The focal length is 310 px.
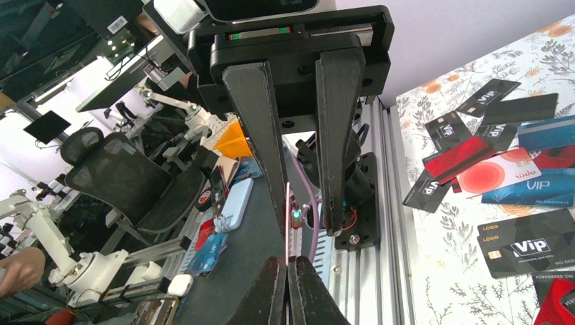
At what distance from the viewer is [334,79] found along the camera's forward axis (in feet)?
0.440

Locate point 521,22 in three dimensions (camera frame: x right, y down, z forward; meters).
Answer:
(0.436, -0.262, 0.569)

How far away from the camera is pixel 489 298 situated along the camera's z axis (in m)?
0.307

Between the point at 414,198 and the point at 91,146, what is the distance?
2183 mm

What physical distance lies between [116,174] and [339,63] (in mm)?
2289

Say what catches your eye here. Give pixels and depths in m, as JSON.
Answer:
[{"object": "white card", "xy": [496, 177], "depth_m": 0.393}, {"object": "black credit cards", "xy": [527, 246], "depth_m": 0.317}, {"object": "blue card", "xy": [534, 191], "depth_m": 0.352}]

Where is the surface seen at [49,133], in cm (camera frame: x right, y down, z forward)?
(-221.0, -26.8, 279.6)

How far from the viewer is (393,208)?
1.517ft

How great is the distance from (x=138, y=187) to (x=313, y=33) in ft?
7.490

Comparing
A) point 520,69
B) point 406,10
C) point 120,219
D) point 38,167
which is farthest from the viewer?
point 38,167

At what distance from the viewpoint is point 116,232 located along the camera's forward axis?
9.709ft

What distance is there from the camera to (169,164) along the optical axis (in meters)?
2.616

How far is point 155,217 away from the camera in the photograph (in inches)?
81.16

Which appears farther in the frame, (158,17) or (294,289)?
(158,17)

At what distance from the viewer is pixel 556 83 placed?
44.0 cm

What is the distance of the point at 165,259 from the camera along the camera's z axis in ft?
2.576

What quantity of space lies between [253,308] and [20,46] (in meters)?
6.160

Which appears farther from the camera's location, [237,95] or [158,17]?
[158,17]
